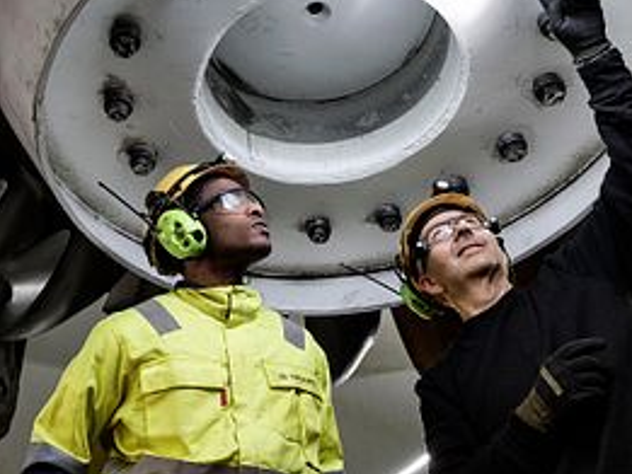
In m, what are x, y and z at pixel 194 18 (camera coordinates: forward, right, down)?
(1.35, -0.18, -0.32)

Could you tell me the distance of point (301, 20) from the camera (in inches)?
64.2

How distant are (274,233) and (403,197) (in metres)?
0.24

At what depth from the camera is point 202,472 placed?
4.22 ft

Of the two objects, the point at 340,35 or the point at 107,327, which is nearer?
the point at 107,327

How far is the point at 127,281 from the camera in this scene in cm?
192

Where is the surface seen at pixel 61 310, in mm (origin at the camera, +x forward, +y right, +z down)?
(1820, -515, 149)

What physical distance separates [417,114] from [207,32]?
0.46 m

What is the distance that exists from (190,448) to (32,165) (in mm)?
583

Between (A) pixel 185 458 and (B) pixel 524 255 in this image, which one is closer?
(A) pixel 185 458

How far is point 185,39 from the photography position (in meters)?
1.37

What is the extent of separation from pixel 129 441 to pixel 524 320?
0.62 metres

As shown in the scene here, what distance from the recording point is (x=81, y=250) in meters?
1.80

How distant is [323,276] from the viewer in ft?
5.81

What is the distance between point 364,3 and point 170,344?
0.70 meters

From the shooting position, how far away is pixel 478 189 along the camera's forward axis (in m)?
1.66

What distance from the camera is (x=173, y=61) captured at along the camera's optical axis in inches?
54.7

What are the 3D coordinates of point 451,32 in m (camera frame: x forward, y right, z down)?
(1.55, 0.22, -0.34)

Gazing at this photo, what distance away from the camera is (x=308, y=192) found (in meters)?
1.67

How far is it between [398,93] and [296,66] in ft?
0.63
